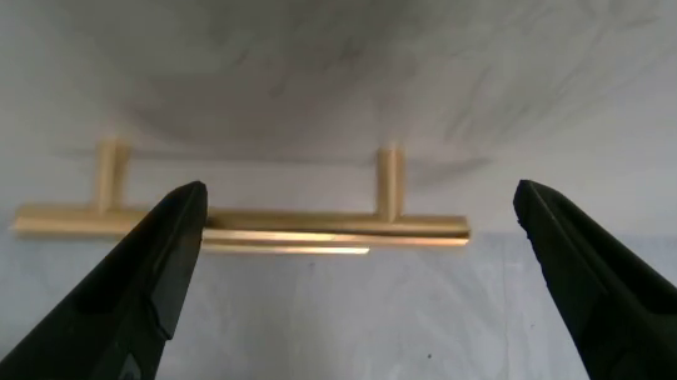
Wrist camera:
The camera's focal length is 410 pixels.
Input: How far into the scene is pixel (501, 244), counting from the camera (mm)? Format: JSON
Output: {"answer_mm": 554}
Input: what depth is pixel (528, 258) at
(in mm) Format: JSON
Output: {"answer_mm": 556}
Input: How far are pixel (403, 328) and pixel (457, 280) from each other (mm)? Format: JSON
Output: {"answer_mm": 96}
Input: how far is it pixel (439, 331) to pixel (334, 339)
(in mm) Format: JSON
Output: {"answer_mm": 139}
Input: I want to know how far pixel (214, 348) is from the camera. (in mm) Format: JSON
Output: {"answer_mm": 510}
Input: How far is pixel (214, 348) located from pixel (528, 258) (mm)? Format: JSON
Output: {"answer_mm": 432}
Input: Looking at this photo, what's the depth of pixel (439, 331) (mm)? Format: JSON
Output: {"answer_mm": 534}
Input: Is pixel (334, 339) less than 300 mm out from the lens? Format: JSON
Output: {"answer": false}
